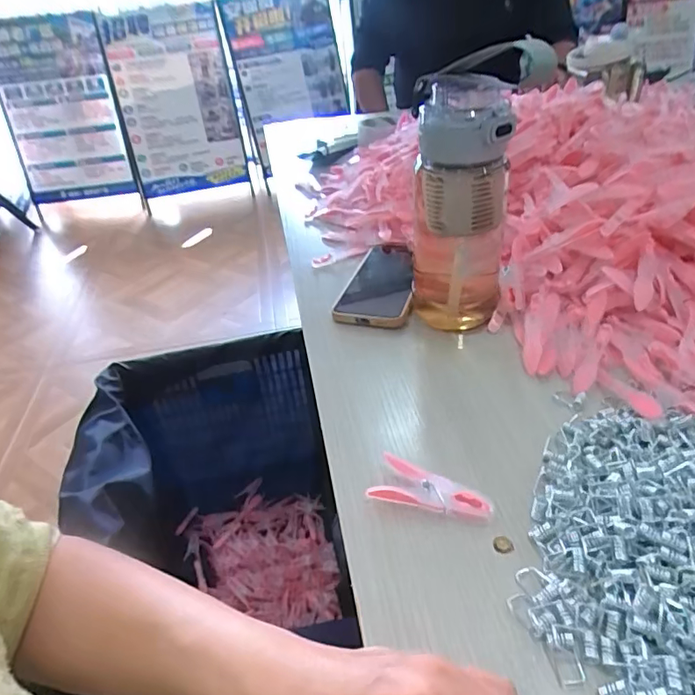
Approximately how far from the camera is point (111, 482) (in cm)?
81.7

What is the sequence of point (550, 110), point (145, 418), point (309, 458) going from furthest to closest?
1. point (309, 458)
2. point (145, 418)
3. point (550, 110)

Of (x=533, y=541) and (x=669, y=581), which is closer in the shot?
(x=669, y=581)

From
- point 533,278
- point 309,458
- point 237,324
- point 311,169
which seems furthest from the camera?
point 237,324

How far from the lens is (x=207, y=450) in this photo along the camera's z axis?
4.058 feet

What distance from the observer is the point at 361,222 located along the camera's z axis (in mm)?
674

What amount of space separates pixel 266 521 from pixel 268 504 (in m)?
0.056

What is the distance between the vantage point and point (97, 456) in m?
0.866

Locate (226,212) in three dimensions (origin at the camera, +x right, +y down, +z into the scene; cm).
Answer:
(-61.7, -68.8, 261.3)

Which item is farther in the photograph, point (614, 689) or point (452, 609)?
point (452, 609)

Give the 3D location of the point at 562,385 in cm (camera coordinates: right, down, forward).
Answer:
(17.5, 3.1, 41.5)

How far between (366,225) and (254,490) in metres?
0.780

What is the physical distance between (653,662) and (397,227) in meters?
0.495

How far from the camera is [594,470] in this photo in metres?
0.334

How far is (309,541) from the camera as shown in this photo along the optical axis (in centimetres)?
104.2

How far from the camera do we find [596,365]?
417 mm

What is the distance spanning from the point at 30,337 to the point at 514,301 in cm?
199.0

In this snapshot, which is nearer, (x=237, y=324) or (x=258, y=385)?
(x=258, y=385)

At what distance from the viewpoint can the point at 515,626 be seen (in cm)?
27.6

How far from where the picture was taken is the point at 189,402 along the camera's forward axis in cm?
116.7

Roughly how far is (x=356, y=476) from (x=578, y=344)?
21.8 cm

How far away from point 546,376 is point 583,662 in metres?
0.220

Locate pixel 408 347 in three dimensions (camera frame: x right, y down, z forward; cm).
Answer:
(5.8, 0.0, 48.9)
